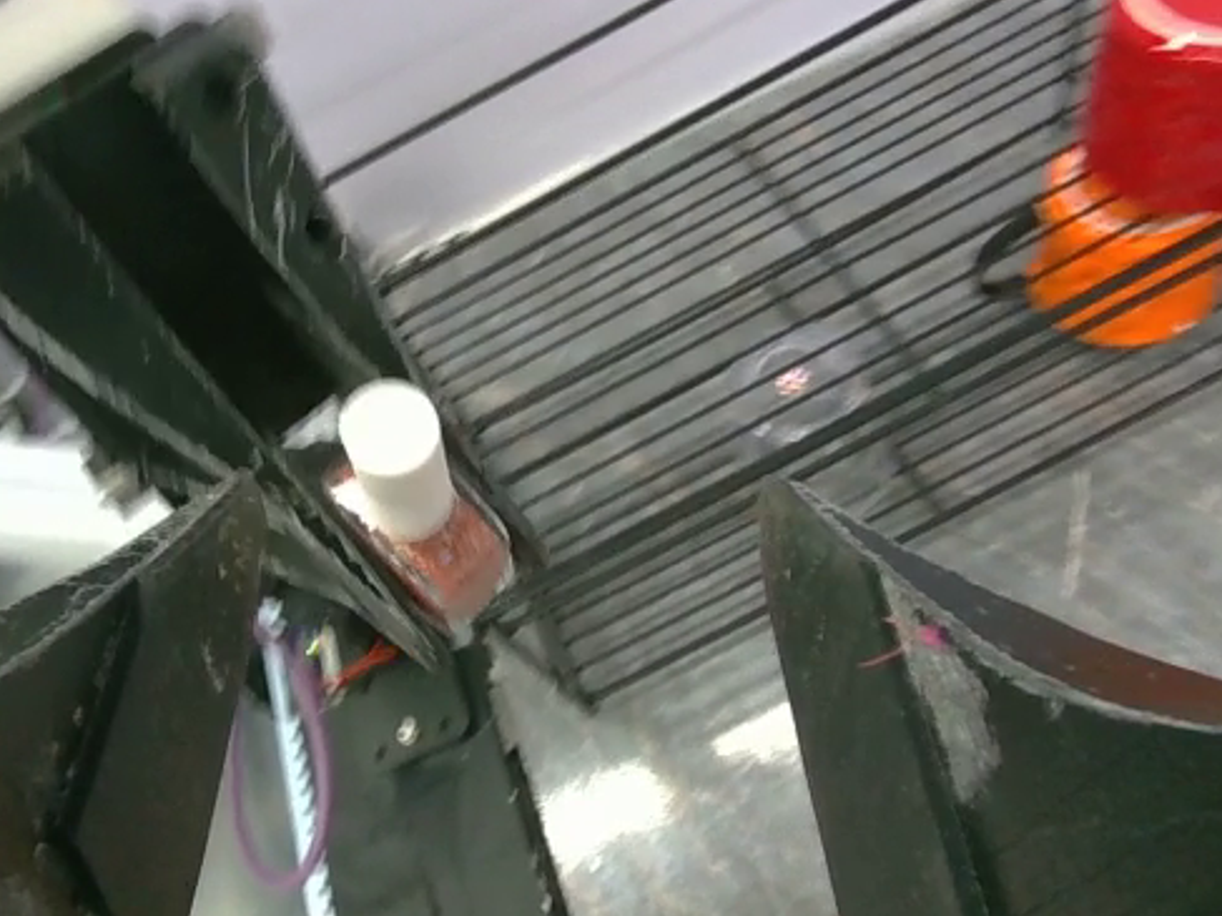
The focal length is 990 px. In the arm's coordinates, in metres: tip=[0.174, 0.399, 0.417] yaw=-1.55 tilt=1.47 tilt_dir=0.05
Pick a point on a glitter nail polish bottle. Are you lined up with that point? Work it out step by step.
Glitter nail polish bottle: at (437, 538)
Spot straight below the gripper: (784, 863)
Offset right in the image ~ -0.025 m
Offset up in the image ~ 0.011 m
Image right, in the arm's axes = (cos(yaw), sin(yaw)) = (cos(-1.55), sin(-1.55)) = (0.021, -1.000)
Image up, in the arm's axes = (-sin(yaw), cos(yaw)) = (1.000, 0.021)
Move = offset right * image right + offset up * image up = -0.025 * (0.021, -1.000) + 0.011 * (1.000, 0.021) = (0.010, 0.025) m
New position = tip + move = (0.174, 0.399) + (0.010, 0.025) = (0.184, 0.424) m
Distance to move = sqrt(0.010**2 + 0.025**2) = 0.027 m
Lined up (within 0.02 m)? 0.027 >= 0.02, so no
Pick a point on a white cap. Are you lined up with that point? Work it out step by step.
White cap: at (392, 440)
Spot straight below the gripper: (784, 863)
Offset right in the image ~ -0.019 m
Offset up in the image ~ 0.012 m
Image right, in the arm's axes = (cos(yaw), sin(yaw)) = (cos(-1.55), sin(-1.55)) = (0.021, -1.000)
Image up, in the arm's axes = (-sin(yaw), cos(yaw)) = (1.000, 0.021)
Move = offset right * image right + offset up * image up = -0.019 * (0.021, -1.000) + 0.012 * (1.000, 0.021) = (0.012, 0.019) m
New position = tip + move = (0.174, 0.399) + (0.012, 0.019) = (0.186, 0.418) m
Distance to move = sqrt(0.012**2 + 0.019**2) = 0.022 m
Lined up (within 0.02 m)? 0.022 >= 0.02, so no
